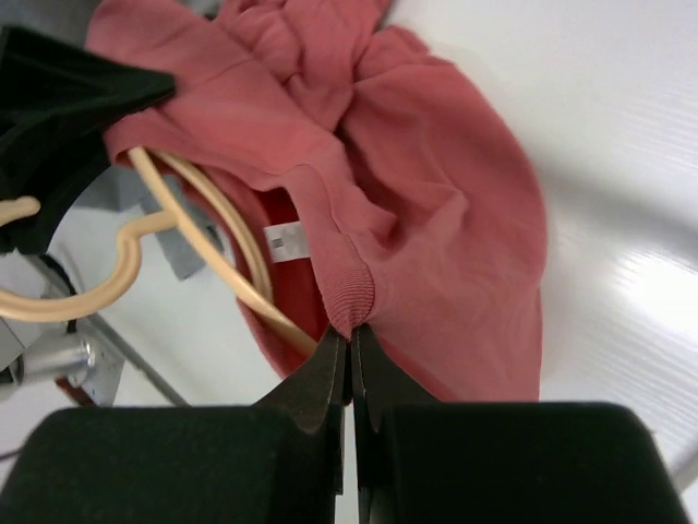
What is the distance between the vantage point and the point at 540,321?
28.3cm

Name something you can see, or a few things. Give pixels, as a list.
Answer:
- white label (281, 242)

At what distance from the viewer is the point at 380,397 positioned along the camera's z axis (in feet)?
0.267

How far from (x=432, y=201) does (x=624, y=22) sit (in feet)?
0.525

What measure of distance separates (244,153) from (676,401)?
0.973 ft

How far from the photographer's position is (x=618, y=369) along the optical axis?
27.4cm

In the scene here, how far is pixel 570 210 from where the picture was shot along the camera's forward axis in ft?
0.927

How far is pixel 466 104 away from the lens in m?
0.292

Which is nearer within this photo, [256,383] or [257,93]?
[257,93]

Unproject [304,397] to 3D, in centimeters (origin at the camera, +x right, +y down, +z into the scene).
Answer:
(-1.0, 2.5, 8.2)

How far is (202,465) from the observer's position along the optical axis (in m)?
0.031

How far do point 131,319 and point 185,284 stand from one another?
115 millimetres

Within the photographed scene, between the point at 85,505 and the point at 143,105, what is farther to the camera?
the point at 143,105

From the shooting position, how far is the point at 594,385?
28.2 cm

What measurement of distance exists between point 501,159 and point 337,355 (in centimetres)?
22.5

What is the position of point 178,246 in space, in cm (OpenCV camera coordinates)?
(-18.8, -2.2, 44.9)

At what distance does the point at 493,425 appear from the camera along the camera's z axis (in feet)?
0.107

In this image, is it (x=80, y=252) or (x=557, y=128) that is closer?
(x=557, y=128)
